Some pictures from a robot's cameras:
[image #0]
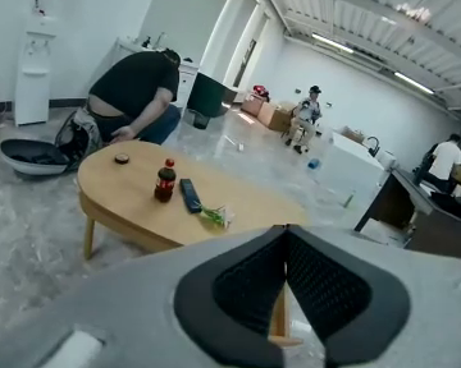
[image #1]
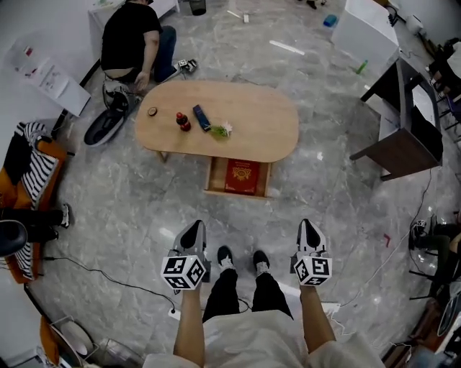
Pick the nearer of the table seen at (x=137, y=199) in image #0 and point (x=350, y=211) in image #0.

The table seen at (x=137, y=199) in image #0 is the nearer one.

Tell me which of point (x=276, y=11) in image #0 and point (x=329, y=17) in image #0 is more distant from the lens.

My answer is point (x=276, y=11) in image #0.

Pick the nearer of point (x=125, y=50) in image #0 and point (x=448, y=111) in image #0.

Point (x=125, y=50) in image #0 is in front.

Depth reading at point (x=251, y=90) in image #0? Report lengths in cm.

The camera is 447cm from point (x=251, y=90) in image #0.

